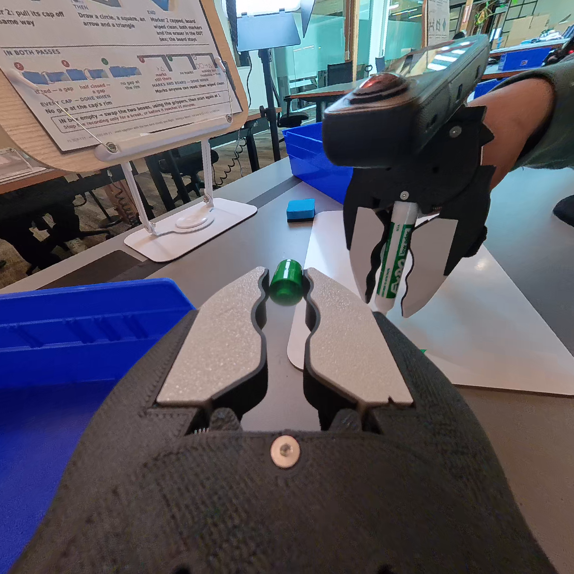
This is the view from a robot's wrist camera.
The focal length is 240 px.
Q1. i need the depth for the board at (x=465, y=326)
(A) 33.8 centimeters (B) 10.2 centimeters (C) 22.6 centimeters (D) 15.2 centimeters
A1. (C)

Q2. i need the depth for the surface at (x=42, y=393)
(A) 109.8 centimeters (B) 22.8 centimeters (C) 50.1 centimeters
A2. (B)

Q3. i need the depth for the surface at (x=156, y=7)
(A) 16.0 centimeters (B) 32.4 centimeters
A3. (B)

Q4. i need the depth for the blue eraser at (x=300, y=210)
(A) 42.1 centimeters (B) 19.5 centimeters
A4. (A)

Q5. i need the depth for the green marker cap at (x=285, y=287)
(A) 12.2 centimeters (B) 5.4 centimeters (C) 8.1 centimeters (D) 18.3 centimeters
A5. (A)

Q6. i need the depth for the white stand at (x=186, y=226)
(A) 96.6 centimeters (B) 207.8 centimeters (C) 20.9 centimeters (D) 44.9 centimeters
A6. (D)

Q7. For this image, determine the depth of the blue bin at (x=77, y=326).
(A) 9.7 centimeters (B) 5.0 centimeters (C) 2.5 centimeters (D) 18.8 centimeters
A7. (D)

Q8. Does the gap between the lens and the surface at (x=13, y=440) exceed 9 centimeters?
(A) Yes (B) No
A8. (A)

